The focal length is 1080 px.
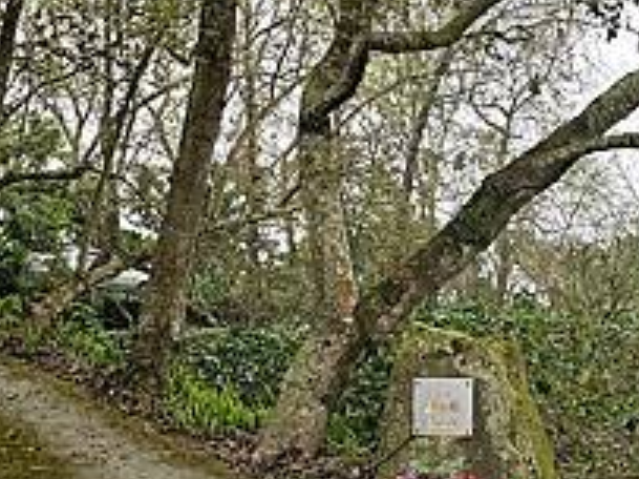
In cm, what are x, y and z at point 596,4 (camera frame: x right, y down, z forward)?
(180, -152, 698)

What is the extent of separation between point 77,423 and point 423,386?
3052 millimetres

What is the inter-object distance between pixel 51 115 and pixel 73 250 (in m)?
2.09

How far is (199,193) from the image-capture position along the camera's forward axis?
8332 mm

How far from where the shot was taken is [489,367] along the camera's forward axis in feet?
19.4

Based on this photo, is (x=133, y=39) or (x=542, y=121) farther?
(x=542, y=121)

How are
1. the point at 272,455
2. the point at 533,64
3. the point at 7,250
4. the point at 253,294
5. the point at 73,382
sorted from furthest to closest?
the point at 7,250 → the point at 253,294 → the point at 533,64 → the point at 73,382 → the point at 272,455

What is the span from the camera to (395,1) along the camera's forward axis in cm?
798

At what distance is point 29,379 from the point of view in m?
9.21

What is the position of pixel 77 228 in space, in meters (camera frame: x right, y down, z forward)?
(-3.46, -0.12, 16.40)

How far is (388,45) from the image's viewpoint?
719 cm

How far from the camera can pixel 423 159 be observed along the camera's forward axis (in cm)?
1635

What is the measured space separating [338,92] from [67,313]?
6.19 meters

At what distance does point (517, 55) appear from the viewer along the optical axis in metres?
11.6

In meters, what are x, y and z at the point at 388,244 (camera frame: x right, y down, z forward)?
(0.95, 0.07, 14.51)

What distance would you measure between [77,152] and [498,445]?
1268cm

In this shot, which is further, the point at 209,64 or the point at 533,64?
the point at 533,64

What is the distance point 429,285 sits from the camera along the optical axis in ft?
23.2

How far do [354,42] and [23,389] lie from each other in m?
3.88

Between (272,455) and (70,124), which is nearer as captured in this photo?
(272,455)

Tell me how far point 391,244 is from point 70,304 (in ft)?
14.1

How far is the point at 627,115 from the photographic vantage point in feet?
21.7

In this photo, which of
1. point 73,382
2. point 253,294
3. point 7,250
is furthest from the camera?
point 7,250
